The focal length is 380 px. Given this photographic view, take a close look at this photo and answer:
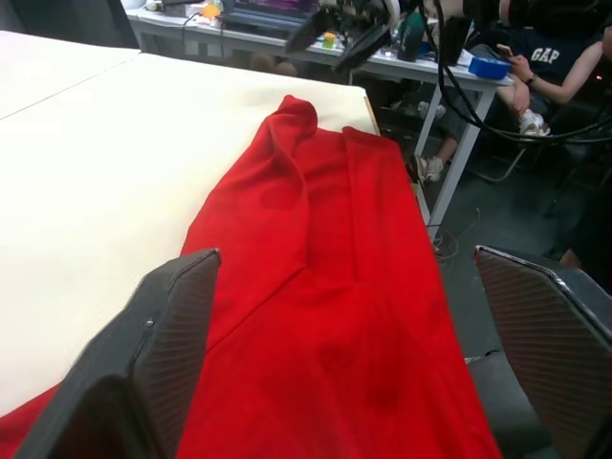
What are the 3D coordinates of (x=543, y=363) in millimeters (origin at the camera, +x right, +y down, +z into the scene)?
(47, 26, 72)

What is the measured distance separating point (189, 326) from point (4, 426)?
120mm

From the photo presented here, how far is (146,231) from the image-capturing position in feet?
0.85

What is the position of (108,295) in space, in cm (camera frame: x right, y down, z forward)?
(-10.9, 3.7, 20.5)

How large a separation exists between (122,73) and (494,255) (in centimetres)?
63.3

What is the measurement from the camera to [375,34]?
386mm

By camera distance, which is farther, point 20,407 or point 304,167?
point 304,167

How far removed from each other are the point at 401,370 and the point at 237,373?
7.6 centimetres

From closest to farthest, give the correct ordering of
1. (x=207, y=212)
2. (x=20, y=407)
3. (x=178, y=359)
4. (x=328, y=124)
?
(x=178, y=359), (x=20, y=407), (x=207, y=212), (x=328, y=124)

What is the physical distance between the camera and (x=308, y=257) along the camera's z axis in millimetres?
238

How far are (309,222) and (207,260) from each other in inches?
7.12

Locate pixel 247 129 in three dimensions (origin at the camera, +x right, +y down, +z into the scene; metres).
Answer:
(-0.069, -0.117, 0.441)

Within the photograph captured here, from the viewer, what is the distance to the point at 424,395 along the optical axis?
16.5cm

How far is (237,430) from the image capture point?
0.14 metres

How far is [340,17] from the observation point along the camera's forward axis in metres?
0.39

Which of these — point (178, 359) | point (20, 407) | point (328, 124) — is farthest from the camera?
point (328, 124)

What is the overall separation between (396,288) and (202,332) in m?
0.16

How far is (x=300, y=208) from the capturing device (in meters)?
0.28

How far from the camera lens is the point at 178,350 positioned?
0.07m

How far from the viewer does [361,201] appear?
0.30m

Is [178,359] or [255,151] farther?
[255,151]

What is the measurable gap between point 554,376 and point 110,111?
19.23 inches

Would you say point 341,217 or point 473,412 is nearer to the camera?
point 473,412
